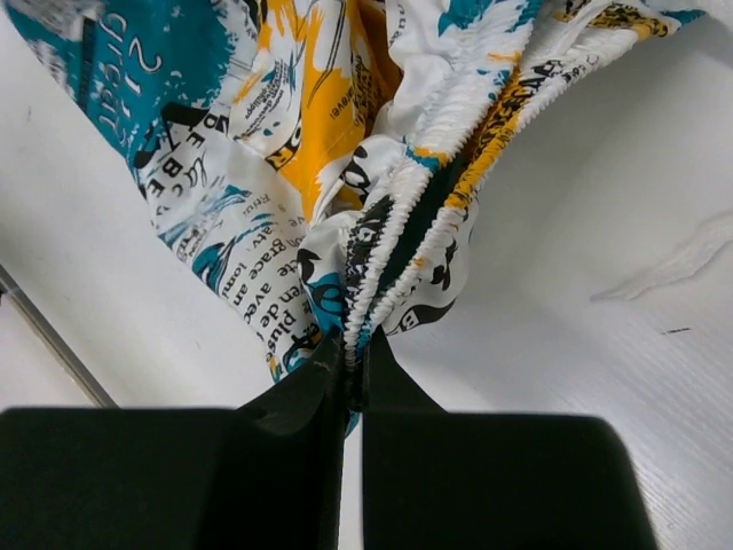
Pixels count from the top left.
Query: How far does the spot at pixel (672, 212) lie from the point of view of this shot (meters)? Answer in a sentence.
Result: Relative to the camera, the spot at pixel (672, 212) sits at a depth of 0.183 m.
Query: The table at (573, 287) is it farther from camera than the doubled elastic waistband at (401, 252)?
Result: Yes.
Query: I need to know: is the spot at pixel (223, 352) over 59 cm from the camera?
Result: No.
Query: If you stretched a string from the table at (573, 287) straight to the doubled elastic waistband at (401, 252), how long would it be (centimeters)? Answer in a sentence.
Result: The direct distance between the table at (573, 287) and the doubled elastic waistband at (401, 252) works out to 11.1 cm.
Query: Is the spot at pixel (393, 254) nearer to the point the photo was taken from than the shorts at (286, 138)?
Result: Yes.
